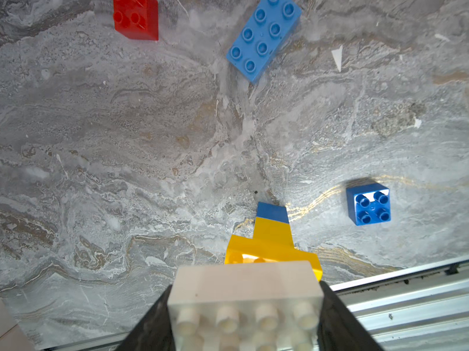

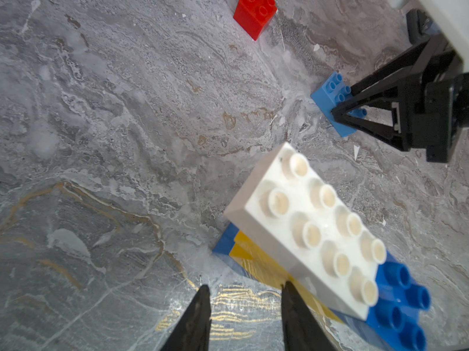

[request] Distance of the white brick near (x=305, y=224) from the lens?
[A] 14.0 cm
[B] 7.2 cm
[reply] B
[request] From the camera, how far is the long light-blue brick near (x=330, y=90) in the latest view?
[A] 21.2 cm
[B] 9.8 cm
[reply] A
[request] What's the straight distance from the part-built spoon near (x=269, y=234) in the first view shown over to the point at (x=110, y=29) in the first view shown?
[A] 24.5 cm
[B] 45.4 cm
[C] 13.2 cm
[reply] A
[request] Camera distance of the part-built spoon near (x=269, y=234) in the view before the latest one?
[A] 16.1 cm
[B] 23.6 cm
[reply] A
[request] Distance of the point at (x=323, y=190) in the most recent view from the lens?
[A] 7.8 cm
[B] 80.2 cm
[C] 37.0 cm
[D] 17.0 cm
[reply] A
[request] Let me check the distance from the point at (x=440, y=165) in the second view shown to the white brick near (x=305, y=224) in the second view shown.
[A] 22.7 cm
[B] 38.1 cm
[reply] B
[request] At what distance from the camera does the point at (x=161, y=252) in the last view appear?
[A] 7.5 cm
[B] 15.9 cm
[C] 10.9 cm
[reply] B
